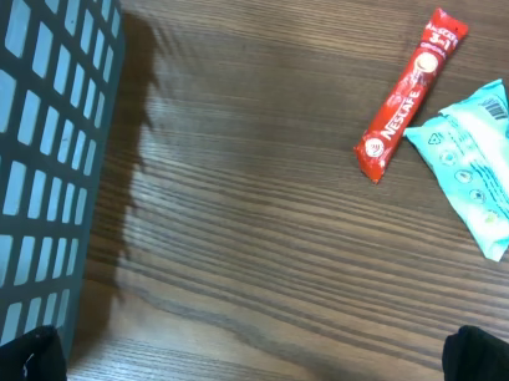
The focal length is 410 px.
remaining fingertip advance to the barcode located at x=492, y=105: 23.3cm
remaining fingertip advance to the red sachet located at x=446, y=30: 29.3cm
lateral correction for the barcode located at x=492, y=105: right
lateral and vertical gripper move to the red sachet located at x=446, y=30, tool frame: right: 15.5cm / up: 5.5cm
